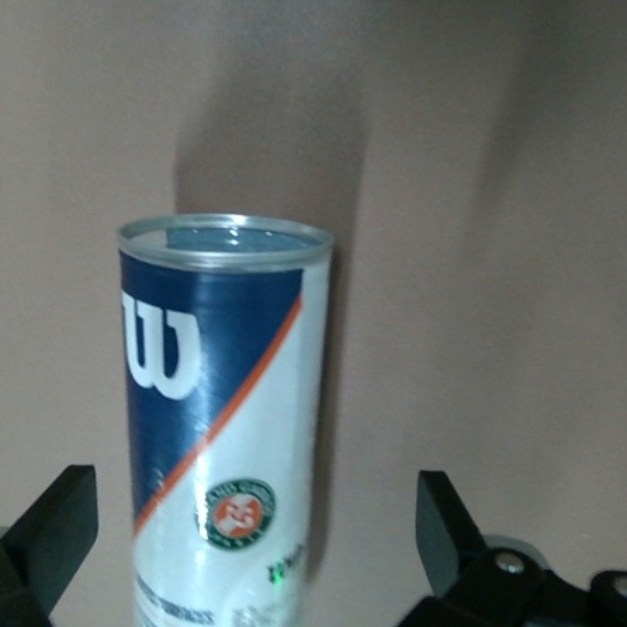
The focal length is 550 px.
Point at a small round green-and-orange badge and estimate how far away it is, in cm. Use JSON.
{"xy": [239, 515], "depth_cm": 18.7}
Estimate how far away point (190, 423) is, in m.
0.176
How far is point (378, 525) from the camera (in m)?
0.267
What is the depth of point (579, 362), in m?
0.233
